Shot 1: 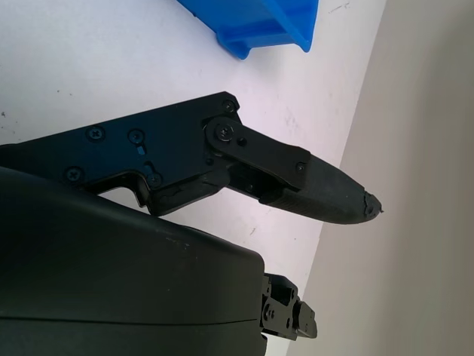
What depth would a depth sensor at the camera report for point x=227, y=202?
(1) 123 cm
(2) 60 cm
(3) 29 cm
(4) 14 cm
(3)
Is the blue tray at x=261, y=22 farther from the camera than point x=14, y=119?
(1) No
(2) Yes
(2)
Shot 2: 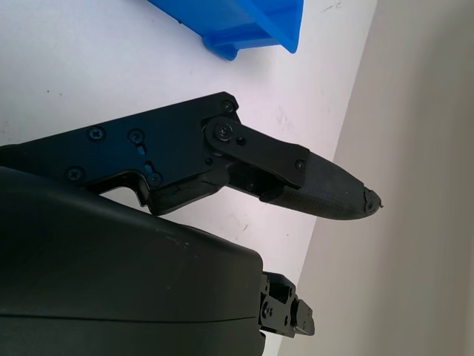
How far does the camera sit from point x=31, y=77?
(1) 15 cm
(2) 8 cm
(1)
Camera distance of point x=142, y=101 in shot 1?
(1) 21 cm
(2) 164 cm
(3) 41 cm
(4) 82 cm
(1)
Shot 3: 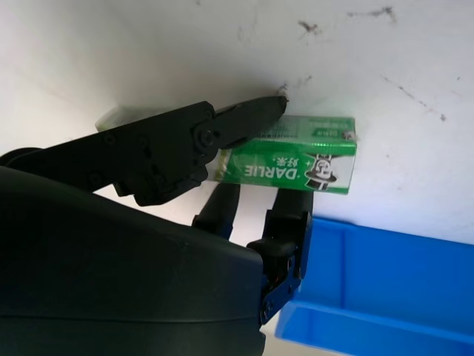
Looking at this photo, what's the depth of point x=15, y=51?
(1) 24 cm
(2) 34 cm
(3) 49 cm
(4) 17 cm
(4)
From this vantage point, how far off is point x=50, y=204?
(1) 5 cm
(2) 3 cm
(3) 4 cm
(1)
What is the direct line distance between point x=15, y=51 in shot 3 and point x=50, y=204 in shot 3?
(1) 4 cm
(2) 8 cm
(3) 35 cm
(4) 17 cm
(4)
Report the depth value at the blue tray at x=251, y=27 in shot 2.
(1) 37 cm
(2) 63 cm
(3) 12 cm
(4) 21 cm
(4)
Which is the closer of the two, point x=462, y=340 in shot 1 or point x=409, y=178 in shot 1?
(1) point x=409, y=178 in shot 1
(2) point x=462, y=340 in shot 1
(2)
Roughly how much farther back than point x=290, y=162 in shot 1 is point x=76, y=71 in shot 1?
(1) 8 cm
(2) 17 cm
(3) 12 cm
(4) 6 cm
(1)
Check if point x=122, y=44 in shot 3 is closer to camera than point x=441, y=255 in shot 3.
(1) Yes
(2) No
(1)
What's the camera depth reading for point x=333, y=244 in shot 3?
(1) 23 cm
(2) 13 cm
(1)
